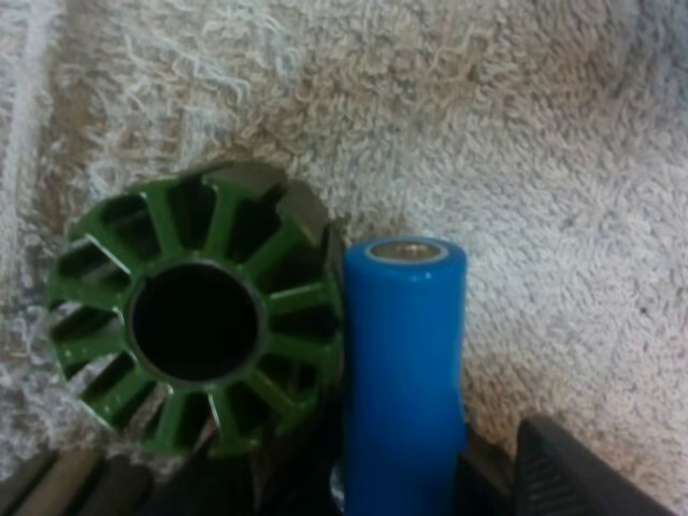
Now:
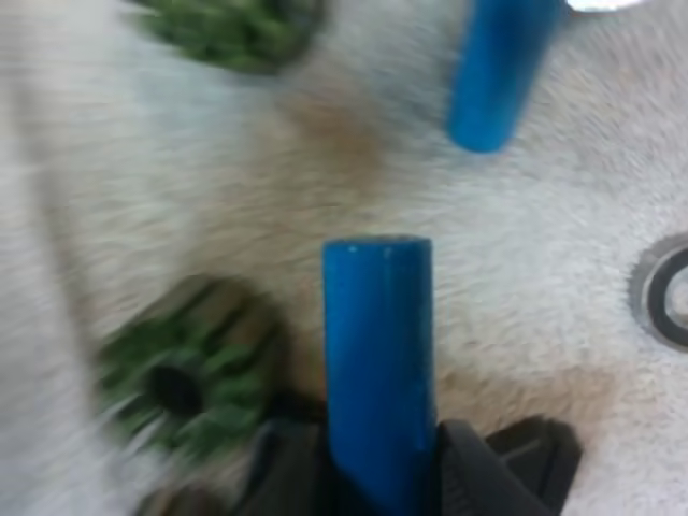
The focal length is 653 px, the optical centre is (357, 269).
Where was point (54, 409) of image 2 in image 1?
out of view
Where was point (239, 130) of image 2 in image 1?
out of view
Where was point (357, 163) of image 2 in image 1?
[575, 76]
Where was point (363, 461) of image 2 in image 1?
moved
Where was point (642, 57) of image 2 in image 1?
out of view
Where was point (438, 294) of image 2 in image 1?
[594, 297]
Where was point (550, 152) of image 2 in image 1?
out of view
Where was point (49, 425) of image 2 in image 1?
out of view
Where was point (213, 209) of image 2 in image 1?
[343, 62]
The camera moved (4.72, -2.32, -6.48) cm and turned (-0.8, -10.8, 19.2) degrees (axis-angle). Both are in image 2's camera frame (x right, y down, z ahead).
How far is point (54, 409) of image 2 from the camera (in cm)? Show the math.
Match in image 1: out of view, so can't triangulate
Depth by eye: about 20.5 cm
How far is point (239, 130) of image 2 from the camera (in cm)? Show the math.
Match in image 1: out of view, so can't triangulate
Depth by eye: about 17.6 cm
